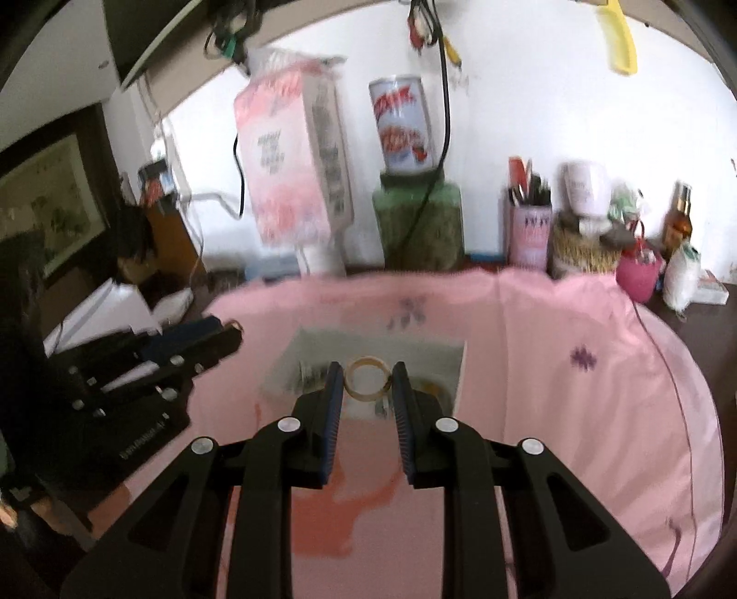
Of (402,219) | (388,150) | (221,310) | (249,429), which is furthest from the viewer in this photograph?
(221,310)

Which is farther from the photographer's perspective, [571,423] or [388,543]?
[571,423]

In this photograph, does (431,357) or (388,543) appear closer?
(388,543)

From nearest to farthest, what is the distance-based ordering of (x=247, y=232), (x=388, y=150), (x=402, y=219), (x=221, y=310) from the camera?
(x=388, y=150), (x=402, y=219), (x=221, y=310), (x=247, y=232)

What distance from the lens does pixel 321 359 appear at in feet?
1.08

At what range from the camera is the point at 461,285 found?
0.36 metres

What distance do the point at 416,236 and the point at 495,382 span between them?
20.0 centimetres

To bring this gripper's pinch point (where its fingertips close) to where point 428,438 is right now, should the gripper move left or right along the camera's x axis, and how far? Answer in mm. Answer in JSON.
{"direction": "right", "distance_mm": 17}

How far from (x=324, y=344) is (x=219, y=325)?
0.16 m

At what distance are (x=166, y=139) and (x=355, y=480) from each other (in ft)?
2.41

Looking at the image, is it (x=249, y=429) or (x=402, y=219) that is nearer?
(x=249, y=429)

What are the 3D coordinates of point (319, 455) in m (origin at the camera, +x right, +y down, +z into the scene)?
(-0.013, 0.043, 0.070)

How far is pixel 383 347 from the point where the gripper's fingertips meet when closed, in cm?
16.1

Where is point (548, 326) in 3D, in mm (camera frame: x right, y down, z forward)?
(217, 31, 286)

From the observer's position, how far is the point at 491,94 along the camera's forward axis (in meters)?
0.27

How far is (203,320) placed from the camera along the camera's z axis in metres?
0.17

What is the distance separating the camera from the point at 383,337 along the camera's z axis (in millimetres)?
281

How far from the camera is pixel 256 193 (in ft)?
1.24

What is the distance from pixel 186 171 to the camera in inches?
20.11

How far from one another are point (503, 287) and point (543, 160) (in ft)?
0.64

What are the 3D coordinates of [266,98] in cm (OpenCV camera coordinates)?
(-13.3, -27.1, 29.0)

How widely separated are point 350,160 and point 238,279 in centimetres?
33.3

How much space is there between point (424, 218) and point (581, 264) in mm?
212

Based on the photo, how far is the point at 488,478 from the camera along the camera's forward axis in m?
0.06

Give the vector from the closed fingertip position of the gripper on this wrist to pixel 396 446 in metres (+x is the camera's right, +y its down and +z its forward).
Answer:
(0.025, 0.091, 0.095)

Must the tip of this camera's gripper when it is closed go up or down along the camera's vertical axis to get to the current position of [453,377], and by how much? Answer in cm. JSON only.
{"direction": "down", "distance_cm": 4.0}

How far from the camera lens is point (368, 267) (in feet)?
1.66
